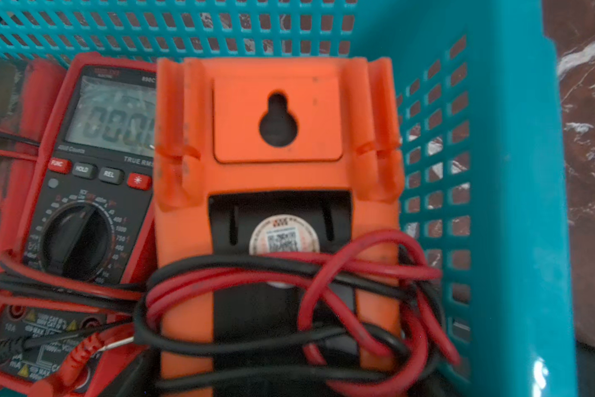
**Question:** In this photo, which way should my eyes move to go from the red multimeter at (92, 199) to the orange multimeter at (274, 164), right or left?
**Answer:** right

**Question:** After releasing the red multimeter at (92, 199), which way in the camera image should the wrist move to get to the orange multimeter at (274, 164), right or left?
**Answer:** right

